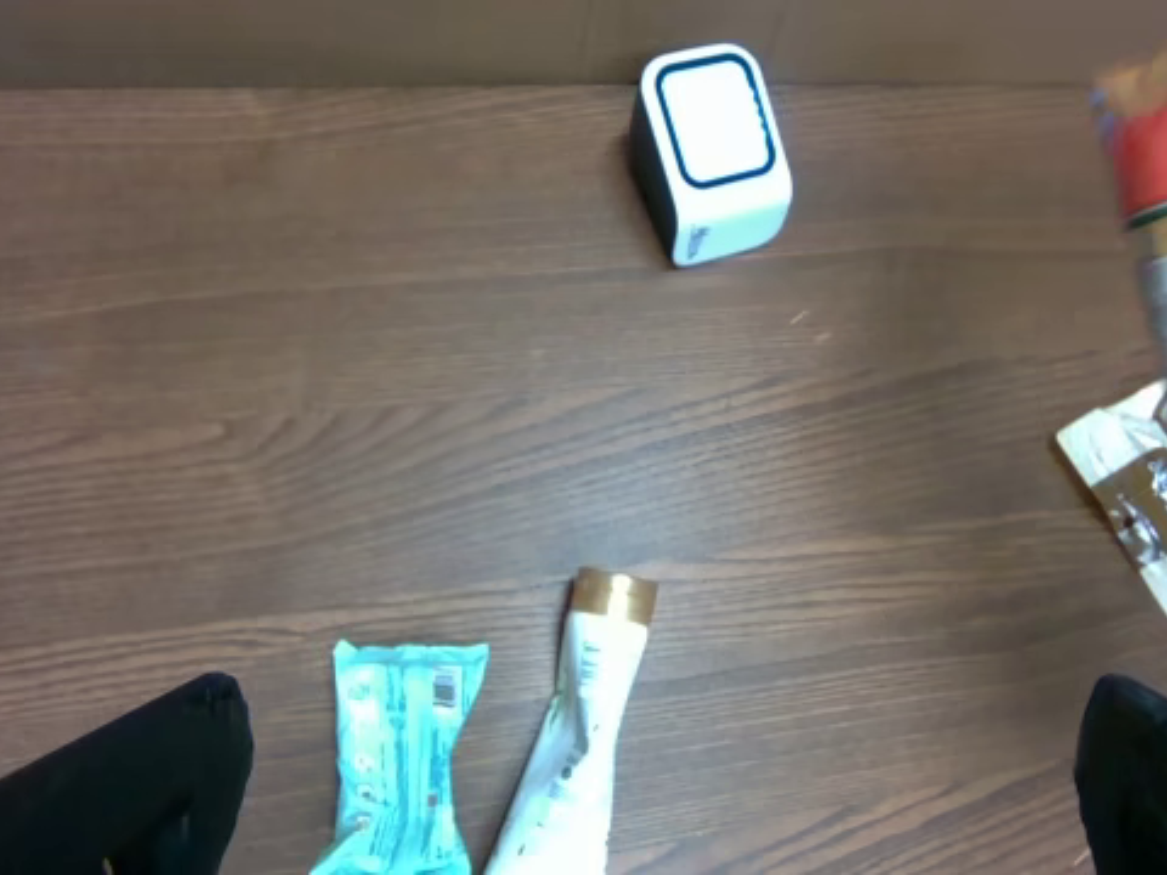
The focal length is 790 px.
If the package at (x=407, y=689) slid steadily rightward across the picture while the packet at (x=616, y=596) stayed put, would their side-to-side gap shrink at first?
Answer:
yes
If the photo were read like a map with north at the top, which of the white cube-shaped scanner or the package would be further north?
Answer:
the white cube-shaped scanner
If you number the objects in this photo along a horizontal line so that the packet at (x=616, y=596) gets a smaller number than the package, do you start counting from the right or left?
Answer:
right
